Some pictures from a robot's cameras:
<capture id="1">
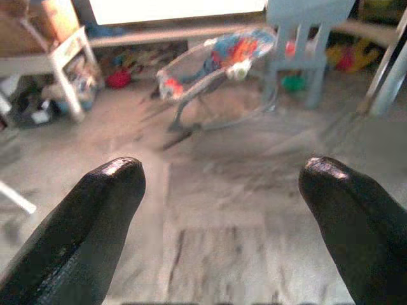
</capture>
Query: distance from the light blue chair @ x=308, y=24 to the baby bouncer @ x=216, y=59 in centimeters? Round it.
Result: 48 cm
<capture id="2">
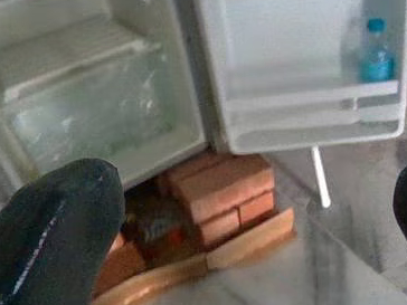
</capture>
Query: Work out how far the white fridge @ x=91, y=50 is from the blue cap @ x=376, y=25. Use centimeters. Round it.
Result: 55 cm
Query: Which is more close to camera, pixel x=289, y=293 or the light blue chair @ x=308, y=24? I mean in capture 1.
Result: Pixel x=289, y=293
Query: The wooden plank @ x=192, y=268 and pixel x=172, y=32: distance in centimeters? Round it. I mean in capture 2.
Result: 50 cm
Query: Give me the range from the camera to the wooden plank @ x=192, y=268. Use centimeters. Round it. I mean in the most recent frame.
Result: 99 cm
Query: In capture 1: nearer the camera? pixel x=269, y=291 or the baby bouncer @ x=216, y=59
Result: Pixel x=269, y=291
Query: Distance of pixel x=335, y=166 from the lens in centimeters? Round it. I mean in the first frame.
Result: 9 cm
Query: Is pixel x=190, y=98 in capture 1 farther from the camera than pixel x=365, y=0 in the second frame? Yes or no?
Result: Yes
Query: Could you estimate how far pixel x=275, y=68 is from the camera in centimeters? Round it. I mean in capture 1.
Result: 128 cm
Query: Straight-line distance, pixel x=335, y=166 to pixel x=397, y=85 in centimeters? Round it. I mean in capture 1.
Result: 141 cm
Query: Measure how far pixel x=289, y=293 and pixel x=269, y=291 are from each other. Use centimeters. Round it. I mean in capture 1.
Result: 6 cm
